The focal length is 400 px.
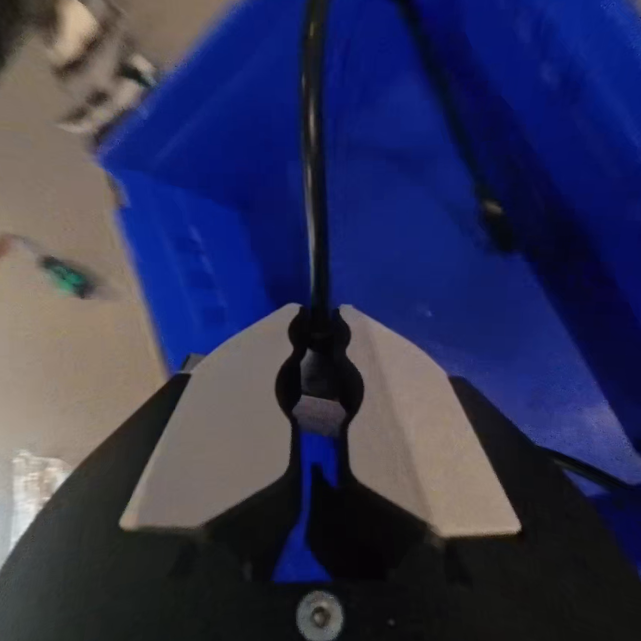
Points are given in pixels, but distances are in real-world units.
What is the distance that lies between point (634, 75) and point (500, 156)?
0.332 ft

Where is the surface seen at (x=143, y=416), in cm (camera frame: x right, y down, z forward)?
(-3.7, 2.0, 8.3)

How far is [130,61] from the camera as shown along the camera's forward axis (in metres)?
0.36

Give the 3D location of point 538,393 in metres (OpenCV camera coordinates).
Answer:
(0.117, 0.040, 0.216)

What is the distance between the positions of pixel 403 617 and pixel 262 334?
74mm

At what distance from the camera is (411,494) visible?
0.07 meters

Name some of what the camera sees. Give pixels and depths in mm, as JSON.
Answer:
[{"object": "deep blue plastic bin", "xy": [562, 118], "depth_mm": 179}]

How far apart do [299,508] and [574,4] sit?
178mm

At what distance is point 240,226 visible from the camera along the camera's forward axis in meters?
0.30

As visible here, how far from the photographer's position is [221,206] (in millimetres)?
289

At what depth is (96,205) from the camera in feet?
1.22

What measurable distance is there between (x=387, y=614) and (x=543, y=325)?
20.4 cm

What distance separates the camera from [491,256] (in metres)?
0.23

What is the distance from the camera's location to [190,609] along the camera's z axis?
0.05 metres

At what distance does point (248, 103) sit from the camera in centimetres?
22.7
